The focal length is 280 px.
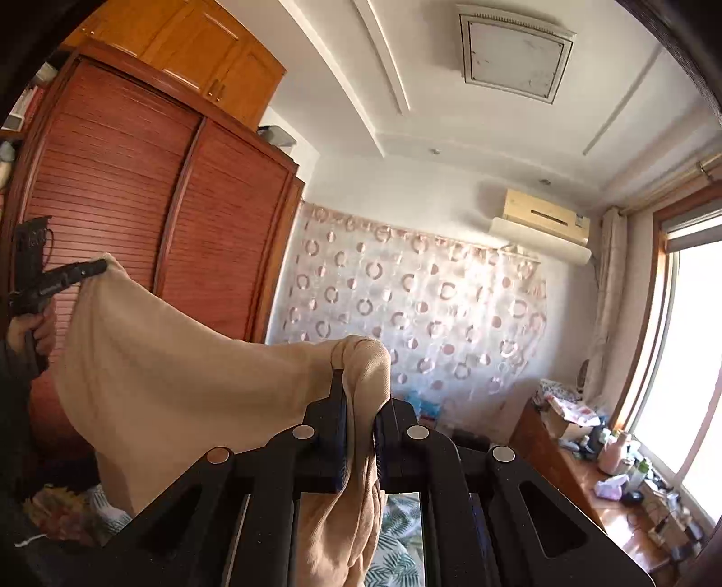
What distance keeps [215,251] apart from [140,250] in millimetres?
452

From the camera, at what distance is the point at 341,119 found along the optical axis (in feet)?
6.704

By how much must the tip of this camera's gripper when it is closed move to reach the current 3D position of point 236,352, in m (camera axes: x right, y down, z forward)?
(-0.066, -0.012, 0.008)

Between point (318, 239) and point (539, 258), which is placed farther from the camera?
point (318, 239)

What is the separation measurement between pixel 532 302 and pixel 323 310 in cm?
179.1

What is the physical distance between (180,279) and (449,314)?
1888mm

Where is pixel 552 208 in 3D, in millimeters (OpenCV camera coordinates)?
(1555, -784, 1748)

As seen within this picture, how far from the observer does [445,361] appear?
7.179 feet

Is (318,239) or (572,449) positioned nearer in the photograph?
(572,449)

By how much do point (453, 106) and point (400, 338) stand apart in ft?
6.206

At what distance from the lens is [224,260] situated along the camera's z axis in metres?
1.349

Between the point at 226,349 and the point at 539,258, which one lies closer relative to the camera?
the point at 226,349

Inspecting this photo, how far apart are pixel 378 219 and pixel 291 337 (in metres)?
1.307

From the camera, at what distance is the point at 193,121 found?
0.835 meters

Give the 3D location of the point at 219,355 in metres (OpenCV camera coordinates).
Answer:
(-0.075, 0.026, 0.137)

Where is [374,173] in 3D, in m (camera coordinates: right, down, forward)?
(0.138, -1.168, 2.266)

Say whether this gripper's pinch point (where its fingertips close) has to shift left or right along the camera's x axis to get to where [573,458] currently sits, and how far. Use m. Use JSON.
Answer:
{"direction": "right", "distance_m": 1.007}

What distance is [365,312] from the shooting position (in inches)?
92.50

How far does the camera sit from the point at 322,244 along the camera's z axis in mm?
2399

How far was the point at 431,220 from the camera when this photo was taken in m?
2.170

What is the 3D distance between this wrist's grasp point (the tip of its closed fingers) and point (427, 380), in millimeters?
2252

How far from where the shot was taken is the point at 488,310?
81.48 inches

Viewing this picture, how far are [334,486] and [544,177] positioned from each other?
8.635 feet

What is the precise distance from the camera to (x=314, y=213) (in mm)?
2398

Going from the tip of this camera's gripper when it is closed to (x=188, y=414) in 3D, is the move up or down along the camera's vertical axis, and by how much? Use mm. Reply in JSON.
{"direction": "down", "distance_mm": 24}

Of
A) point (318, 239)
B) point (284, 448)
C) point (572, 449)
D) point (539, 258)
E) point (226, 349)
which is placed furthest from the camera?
point (318, 239)

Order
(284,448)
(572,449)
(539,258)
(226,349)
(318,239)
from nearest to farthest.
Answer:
(284,448), (226,349), (572,449), (539,258), (318,239)
